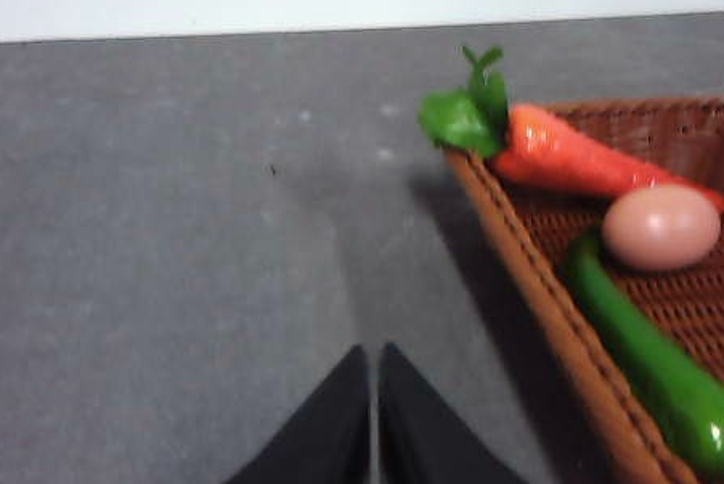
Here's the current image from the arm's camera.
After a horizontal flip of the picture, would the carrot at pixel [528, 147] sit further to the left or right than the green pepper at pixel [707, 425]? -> right
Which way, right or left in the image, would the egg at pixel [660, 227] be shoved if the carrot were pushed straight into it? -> right
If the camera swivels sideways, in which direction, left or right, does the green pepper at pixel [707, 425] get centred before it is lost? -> right
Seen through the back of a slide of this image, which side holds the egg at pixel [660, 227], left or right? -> left
